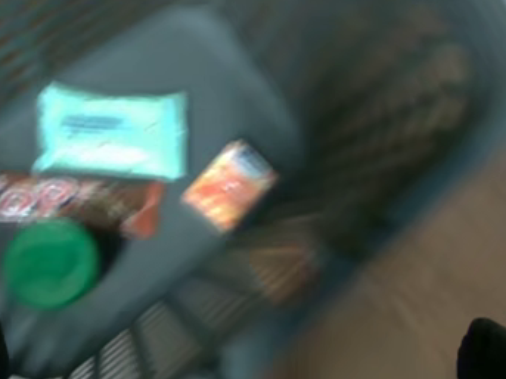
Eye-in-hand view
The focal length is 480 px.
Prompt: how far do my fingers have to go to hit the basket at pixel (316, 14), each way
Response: right 69 millimeters, up 20 millimeters, forward 327 millimeters

